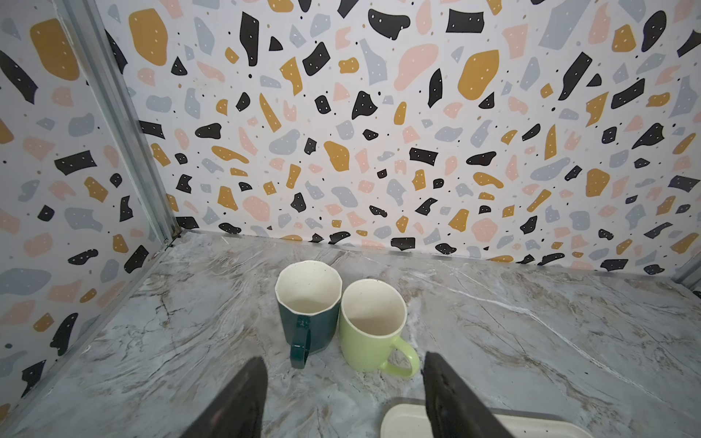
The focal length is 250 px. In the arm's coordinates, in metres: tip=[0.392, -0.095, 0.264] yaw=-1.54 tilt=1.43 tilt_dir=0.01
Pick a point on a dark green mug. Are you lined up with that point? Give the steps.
Dark green mug: at (307, 303)
Spot straight below the gripper: below the picture
Error right in the picture ≈ -0.034 m
Error up in the picture ≈ 0.196 m
Picture right, in the arm's axes = (cos(yaw), sin(yaw)) = (cos(-1.54), sin(-1.54)) = (0.031, -1.000)
Picture up, in the arm's axes = (-sin(yaw), cos(yaw)) = (1.000, 0.031)
Move = error right × picture right + error up × picture up = -0.034 × (0.031, -1.000) + 0.196 × (1.000, 0.031) = (0.195, 0.040) m
New position = tip + move = (0.392, -0.095) + (0.195, 0.040) = (0.587, -0.055) m
Distance to move = √(0.195² + 0.040²) = 0.199 m
Lined up (within 0.02 m)? 0.199 ≥ 0.02, so no
